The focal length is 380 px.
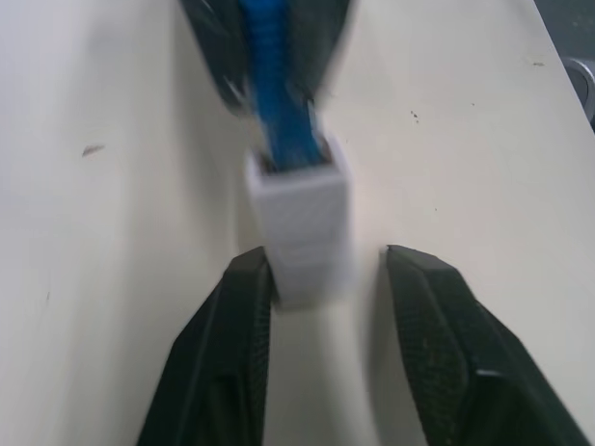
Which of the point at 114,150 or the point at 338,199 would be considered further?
the point at 114,150

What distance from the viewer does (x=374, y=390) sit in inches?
3.48

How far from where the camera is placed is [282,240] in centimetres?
8.4

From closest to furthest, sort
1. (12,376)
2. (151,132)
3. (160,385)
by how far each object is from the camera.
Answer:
1. (160,385)
2. (12,376)
3. (151,132)

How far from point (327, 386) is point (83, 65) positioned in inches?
4.89

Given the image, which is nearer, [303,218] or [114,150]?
[303,218]

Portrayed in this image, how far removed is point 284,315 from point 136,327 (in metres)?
0.036

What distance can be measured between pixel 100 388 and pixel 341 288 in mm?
61

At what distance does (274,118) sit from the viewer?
0.069m

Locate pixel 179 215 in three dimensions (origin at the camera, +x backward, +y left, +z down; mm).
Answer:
(-105, 32, -2)

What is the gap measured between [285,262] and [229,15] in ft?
0.169

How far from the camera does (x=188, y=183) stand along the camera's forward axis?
109 millimetres

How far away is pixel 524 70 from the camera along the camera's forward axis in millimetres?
136

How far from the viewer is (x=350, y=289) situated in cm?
9.6

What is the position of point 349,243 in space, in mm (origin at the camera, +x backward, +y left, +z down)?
(-100, -14, 5)

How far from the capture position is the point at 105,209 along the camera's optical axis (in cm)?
10.5

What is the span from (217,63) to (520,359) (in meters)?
0.072

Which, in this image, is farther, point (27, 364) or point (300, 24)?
point (27, 364)

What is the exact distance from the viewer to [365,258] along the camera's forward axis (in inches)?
3.89

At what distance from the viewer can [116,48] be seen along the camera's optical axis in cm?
12.8

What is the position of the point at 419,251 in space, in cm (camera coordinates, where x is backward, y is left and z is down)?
(-10.3, -3.3, 0.8)

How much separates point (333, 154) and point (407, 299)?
0.037 metres

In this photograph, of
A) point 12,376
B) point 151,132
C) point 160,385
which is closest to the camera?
point 160,385
